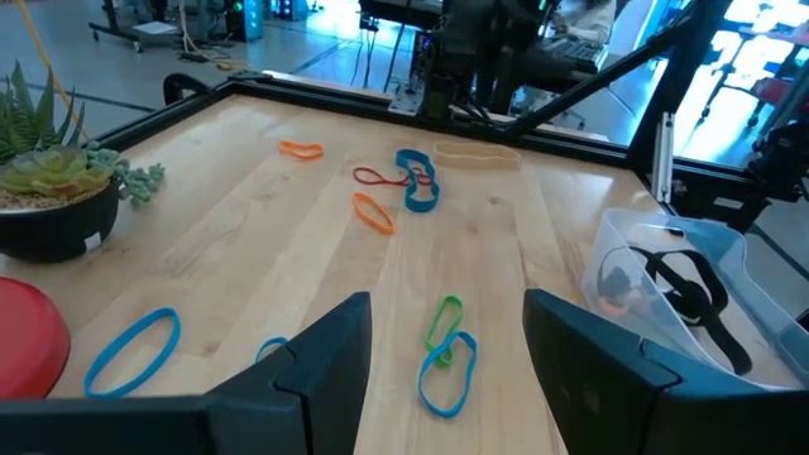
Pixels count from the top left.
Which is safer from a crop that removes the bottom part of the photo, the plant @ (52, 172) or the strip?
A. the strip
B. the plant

B

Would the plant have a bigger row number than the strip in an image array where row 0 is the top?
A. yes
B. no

B

